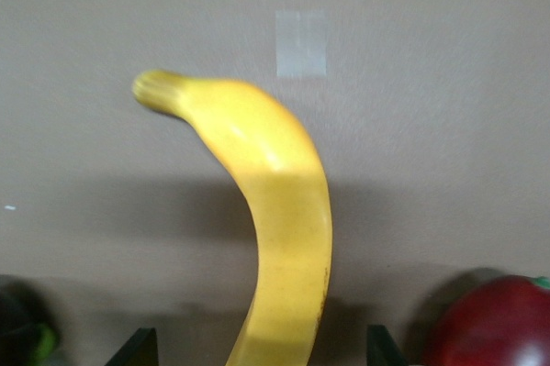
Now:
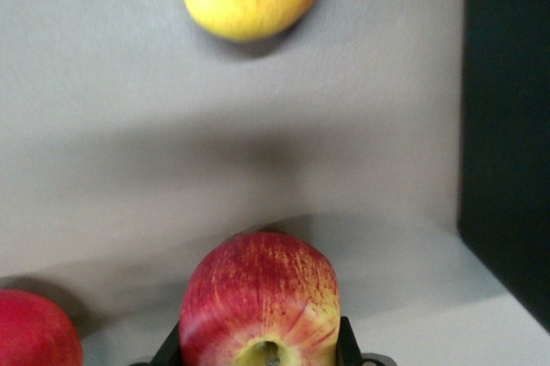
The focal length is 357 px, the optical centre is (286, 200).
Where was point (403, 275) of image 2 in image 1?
out of view
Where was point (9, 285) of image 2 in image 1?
out of view
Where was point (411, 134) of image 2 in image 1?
out of view
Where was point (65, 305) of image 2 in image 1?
out of view
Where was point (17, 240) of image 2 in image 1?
out of view
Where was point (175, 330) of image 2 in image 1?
on the gripper
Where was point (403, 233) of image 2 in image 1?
out of view
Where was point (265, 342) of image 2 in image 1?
out of view
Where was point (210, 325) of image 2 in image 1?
out of view
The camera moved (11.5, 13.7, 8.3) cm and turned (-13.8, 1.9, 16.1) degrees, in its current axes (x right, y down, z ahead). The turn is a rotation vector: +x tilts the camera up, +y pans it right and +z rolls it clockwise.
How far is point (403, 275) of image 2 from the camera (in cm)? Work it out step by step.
Same point in image 1: out of view, so can't triangulate
Estimated depth: about 20.5 cm
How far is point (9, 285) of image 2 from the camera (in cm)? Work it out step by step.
Same point in image 1: out of view, so can't triangulate
Estimated depth: about 17.3 cm
